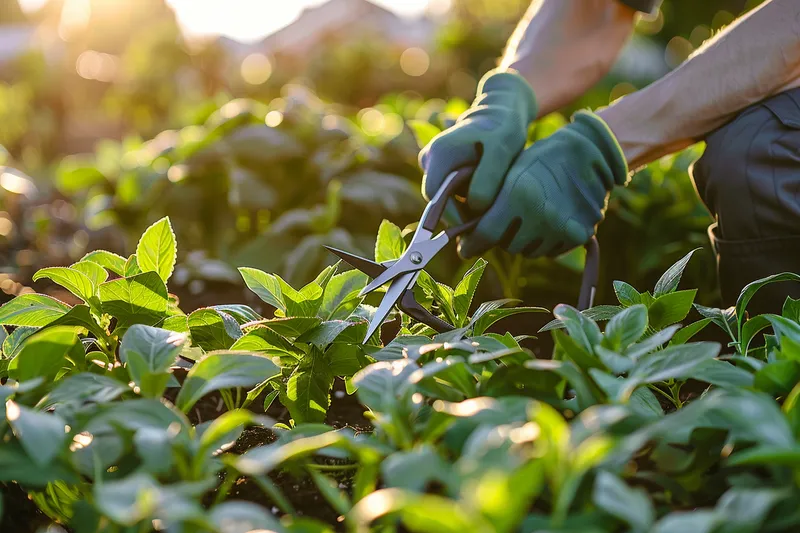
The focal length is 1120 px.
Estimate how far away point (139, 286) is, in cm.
90.9
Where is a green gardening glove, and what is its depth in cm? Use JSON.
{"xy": [553, 193], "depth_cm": 112.3}
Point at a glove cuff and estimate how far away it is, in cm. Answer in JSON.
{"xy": [604, 145], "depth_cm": 113.0}
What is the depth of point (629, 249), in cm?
159.6
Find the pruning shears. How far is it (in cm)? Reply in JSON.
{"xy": [429, 251], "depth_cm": 99.0}
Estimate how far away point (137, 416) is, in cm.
77.3
